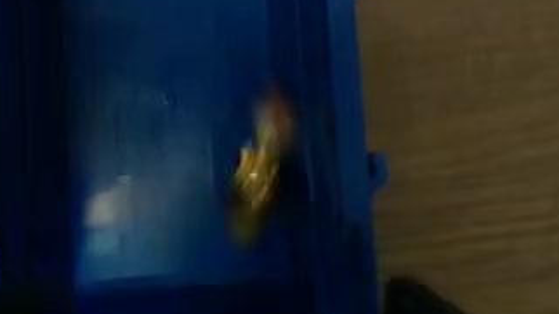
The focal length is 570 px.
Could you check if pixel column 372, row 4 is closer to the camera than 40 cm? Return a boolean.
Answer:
true
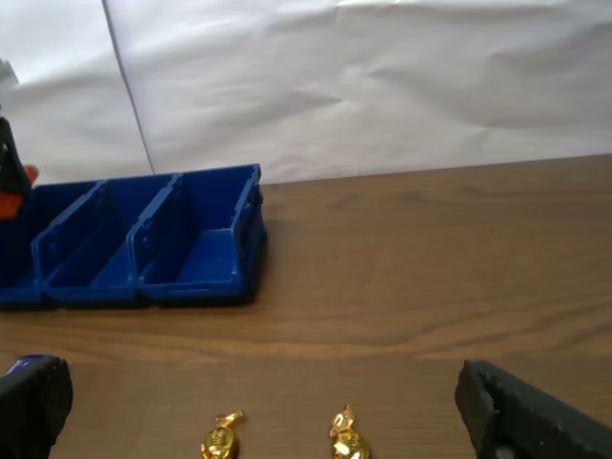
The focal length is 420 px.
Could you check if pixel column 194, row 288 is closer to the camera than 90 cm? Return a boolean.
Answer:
true
